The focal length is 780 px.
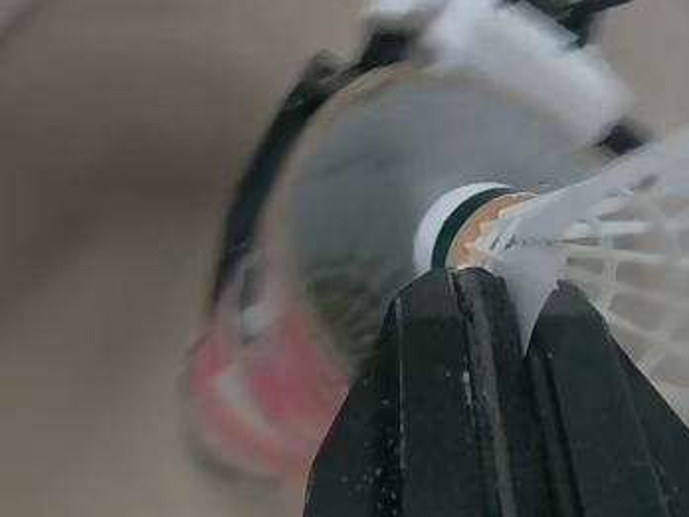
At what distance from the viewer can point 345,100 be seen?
13.0 centimetres

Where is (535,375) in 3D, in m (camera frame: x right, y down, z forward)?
(0.018, 0.011, 0.070)

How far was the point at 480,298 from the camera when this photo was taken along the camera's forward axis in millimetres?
79

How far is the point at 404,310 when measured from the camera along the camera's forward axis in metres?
0.077

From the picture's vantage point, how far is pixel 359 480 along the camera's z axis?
62mm

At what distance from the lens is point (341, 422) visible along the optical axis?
6.7cm

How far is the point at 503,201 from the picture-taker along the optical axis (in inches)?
4.89

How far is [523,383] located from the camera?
70mm

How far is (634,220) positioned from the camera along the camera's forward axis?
111 millimetres

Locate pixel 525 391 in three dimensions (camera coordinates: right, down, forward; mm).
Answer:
(16, 12, 69)

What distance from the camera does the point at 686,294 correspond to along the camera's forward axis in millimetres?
111

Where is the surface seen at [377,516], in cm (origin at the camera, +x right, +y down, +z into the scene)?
(0.3, 2.0, 6.0)
